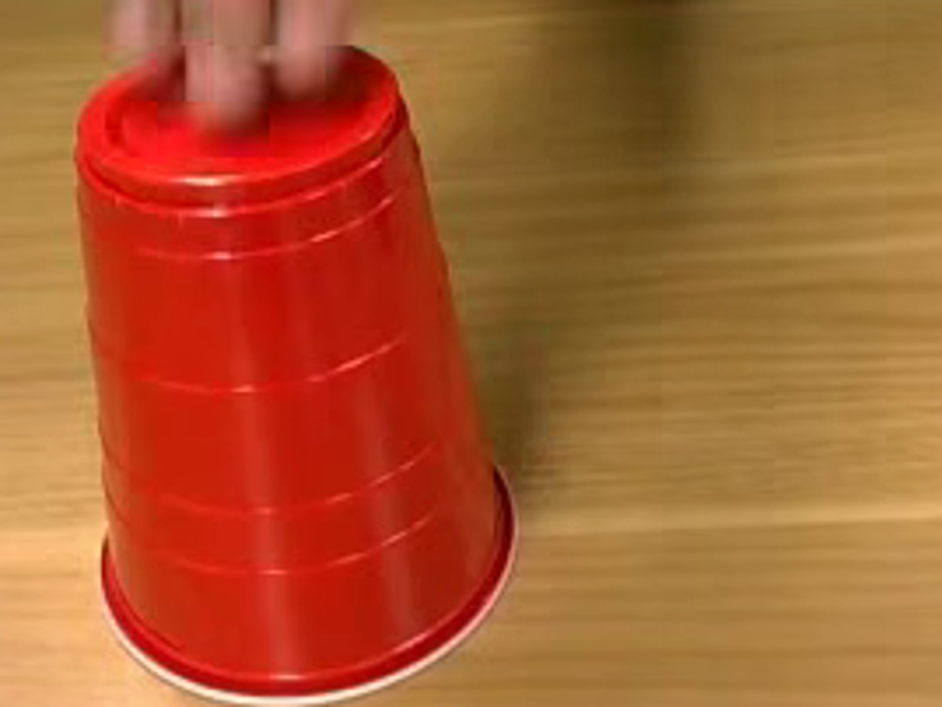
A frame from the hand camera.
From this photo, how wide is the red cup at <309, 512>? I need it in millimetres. 72 mm
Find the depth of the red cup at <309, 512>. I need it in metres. 0.263 m
